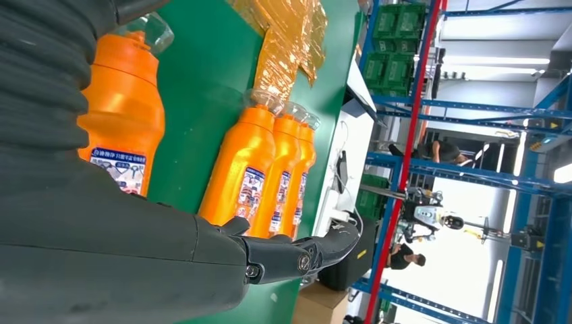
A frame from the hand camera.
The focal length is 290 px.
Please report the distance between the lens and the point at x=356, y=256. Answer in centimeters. Around 97.6cm
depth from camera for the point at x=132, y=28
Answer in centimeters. Around 22.6cm
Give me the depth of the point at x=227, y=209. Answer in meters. Around 0.391m
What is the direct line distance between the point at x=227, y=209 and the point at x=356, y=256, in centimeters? Around 71.0cm
